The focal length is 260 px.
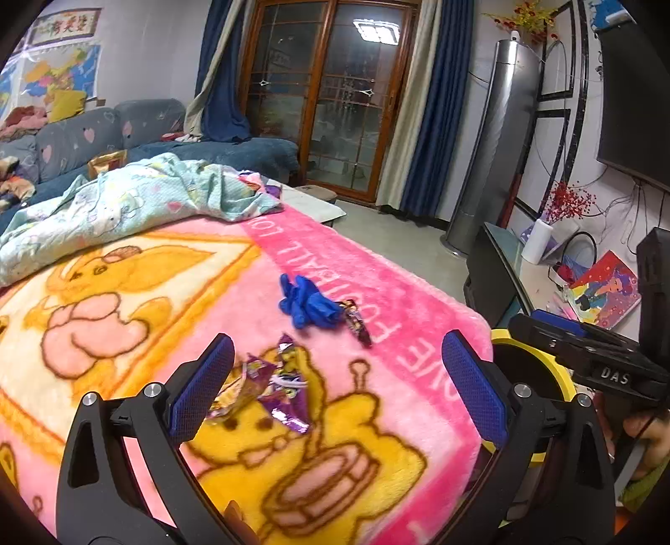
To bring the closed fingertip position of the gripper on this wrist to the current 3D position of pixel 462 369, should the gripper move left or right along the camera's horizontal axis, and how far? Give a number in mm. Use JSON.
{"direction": "right", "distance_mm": 51}

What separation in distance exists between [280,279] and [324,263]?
0.128 m

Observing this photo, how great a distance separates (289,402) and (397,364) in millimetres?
129

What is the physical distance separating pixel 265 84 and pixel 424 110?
1692 mm

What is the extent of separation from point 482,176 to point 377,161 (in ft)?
3.356

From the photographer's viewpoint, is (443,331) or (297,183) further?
(297,183)

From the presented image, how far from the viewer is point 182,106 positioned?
7.267ft

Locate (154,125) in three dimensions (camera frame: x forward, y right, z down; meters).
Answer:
(1.923, -1.904, -1.488)

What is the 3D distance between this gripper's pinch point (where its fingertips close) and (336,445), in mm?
123

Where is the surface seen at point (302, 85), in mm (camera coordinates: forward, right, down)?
(2099, -323, -1810)

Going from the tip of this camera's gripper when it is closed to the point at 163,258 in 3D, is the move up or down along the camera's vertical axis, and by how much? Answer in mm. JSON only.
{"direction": "up", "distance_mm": 49}

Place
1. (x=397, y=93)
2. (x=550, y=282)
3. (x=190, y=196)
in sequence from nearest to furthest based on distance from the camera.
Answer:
(x=190, y=196)
(x=550, y=282)
(x=397, y=93)

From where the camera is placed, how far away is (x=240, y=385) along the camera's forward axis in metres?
0.193

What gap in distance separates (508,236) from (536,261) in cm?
28.1

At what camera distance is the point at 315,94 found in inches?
82.15

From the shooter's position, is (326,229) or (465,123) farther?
(465,123)

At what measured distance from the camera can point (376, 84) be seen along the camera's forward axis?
1979 millimetres

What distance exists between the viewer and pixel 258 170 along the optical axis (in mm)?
1703

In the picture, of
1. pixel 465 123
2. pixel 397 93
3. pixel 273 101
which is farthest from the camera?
pixel 273 101

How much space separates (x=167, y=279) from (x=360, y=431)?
12.15 inches

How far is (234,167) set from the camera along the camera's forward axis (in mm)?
1515

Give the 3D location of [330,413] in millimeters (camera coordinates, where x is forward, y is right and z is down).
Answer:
(203, -3, 131)

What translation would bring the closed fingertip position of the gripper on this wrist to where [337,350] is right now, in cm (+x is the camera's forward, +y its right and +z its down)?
(13.8, 0.4, 5.6)

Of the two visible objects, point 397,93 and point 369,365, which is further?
point 397,93

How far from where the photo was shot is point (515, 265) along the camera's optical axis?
87.2 centimetres

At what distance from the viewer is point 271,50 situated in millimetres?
1950

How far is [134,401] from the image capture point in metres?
0.054
